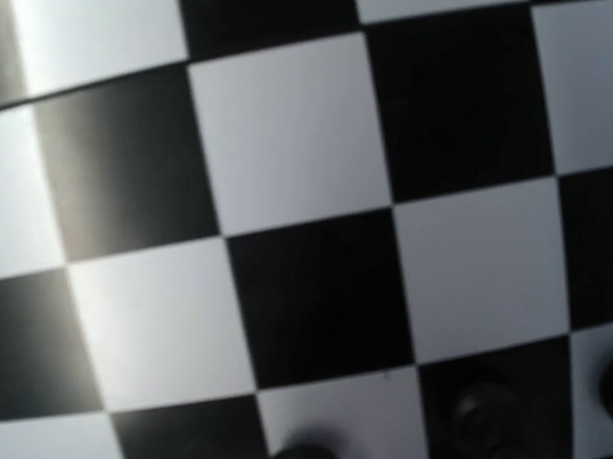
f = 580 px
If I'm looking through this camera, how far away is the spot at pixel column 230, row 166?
~0.104 m
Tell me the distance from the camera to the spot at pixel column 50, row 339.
~0.110 m
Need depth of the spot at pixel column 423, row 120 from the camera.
~0.102 m
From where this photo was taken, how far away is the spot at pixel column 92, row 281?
~0.108 m
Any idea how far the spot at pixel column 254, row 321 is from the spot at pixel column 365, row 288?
~0.022 m
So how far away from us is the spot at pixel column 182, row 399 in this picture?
~0.112 m
